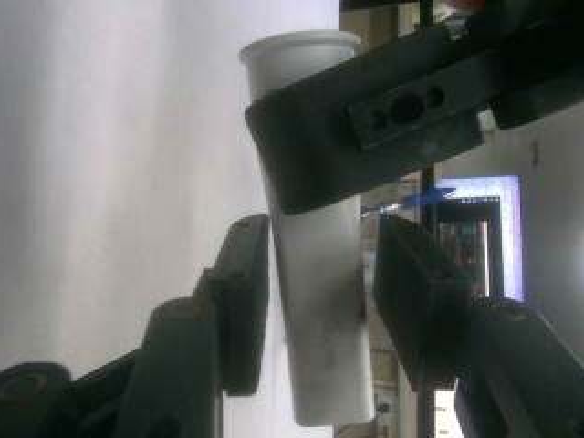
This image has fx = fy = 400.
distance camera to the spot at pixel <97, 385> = 5.9cm
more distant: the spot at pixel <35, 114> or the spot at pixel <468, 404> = the spot at pixel <35, 114>
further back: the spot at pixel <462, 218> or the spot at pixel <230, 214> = the spot at pixel <462, 218>
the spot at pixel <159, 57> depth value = 16.3cm
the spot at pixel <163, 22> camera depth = 16.5cm
